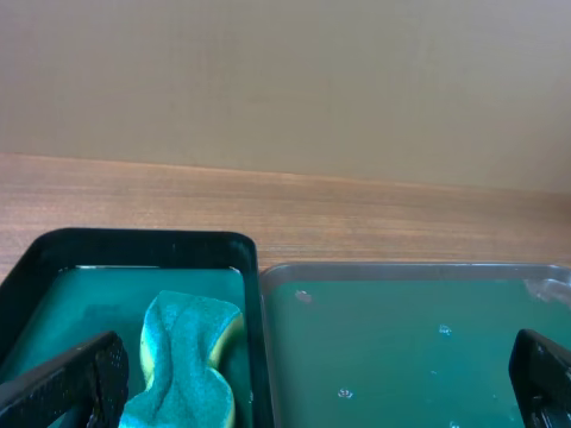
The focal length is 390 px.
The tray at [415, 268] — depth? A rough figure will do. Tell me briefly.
Around 412mm.
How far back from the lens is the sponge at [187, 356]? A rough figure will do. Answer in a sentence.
I'd estimate 258mm.
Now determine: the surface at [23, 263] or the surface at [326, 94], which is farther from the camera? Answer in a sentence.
The surface at [326, 94] is deeper.
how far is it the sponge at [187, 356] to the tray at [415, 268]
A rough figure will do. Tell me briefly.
Best guess: 260mm.
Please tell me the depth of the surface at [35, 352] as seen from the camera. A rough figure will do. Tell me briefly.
286mm.
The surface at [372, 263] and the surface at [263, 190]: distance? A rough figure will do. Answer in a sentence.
It comes to 213mm.
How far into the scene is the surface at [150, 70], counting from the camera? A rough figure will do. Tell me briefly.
519mm.
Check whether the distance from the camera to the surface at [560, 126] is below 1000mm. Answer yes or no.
yes
